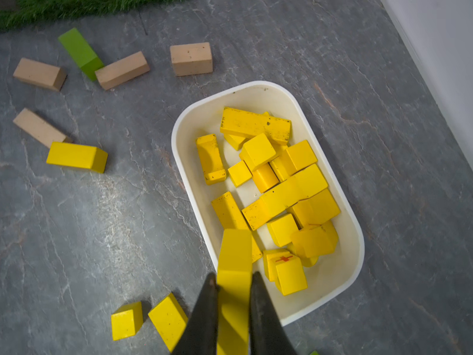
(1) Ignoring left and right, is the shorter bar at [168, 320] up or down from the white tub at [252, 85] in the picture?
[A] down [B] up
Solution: [A] down
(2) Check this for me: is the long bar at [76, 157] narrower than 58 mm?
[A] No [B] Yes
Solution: [B] Yes
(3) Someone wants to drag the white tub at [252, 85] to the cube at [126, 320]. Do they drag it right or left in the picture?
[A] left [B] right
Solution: [A] left
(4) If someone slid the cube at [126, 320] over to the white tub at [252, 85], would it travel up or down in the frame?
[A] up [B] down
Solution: [A] up
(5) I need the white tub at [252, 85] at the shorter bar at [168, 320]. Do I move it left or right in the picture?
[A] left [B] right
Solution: [A] left
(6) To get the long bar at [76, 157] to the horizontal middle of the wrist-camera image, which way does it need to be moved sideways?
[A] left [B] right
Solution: [B] right
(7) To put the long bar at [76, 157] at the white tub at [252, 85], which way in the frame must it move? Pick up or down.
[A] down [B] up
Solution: [B] up
